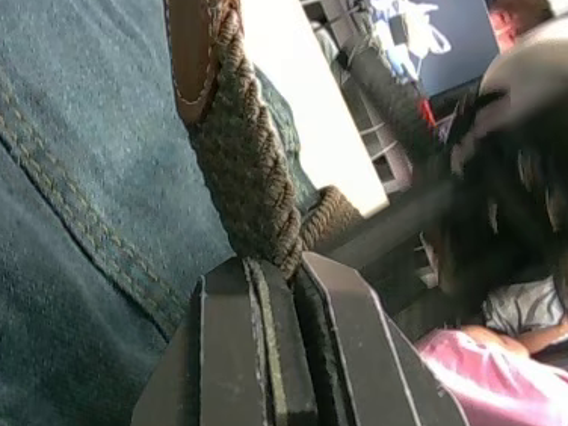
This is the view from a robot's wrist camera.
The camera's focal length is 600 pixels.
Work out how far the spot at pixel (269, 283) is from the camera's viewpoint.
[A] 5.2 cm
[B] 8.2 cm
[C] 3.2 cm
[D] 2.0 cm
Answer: B
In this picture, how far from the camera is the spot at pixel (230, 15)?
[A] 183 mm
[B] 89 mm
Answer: B
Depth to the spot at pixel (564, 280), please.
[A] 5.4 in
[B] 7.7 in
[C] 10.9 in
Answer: A
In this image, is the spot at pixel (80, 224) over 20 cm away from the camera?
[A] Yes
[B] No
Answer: B
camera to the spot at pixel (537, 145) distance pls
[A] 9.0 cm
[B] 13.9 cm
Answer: B
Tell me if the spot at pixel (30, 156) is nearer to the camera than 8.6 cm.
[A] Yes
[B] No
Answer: B
